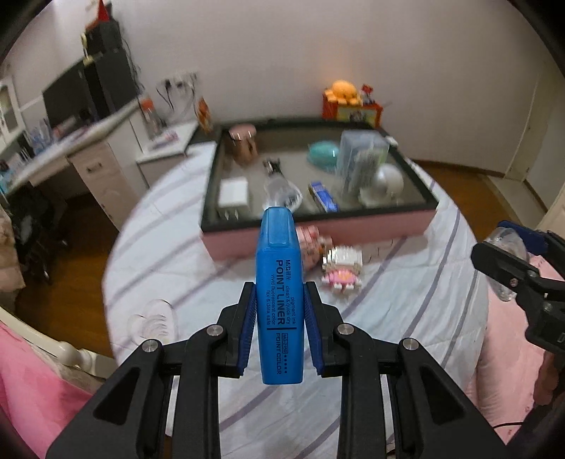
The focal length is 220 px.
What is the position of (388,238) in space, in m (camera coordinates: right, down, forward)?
(0.141, 0.008, 0.250)

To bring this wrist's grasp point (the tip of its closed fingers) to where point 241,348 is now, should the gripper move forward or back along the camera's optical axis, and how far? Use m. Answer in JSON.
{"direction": "back", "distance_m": 0.057}

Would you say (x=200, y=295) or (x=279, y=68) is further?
(x=279, y=68)

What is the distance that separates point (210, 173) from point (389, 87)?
1491 mm

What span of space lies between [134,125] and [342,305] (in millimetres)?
1302

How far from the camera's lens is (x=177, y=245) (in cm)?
25.7

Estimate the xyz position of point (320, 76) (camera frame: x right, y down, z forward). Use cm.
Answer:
(26.6, -94.9, 105.4)

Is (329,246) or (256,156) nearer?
(329,246)

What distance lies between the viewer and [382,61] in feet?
3.094

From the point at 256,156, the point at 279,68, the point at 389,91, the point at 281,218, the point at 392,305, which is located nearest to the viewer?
the point at 281,218

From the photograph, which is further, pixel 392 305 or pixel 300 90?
pixel 300 90

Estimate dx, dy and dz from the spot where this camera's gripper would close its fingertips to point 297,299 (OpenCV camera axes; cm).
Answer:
(1.1, 0.0, -2.1)

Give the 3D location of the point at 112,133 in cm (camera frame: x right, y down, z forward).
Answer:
(-78.2, -46.9, 73.5)

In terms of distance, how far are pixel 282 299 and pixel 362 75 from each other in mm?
1488

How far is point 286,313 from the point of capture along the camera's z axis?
0.106m

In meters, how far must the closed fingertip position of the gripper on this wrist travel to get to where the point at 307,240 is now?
0.083

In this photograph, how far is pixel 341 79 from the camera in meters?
1.071

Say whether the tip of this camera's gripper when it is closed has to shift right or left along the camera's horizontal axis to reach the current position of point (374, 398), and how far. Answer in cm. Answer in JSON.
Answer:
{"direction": "right", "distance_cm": 2.8}

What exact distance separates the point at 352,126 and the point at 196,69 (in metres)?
1.124

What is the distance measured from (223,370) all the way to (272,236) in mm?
78

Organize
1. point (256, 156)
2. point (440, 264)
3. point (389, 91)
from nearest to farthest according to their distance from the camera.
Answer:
point (440, 264), point (256, 156), point (389, 91)

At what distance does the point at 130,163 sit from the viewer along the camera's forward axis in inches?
35.96

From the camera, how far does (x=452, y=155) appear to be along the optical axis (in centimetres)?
149.4

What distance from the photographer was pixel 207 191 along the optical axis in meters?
0.237

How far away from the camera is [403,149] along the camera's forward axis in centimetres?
147.3

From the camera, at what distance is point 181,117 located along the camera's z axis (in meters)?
1.155

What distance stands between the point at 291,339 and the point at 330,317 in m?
0.027
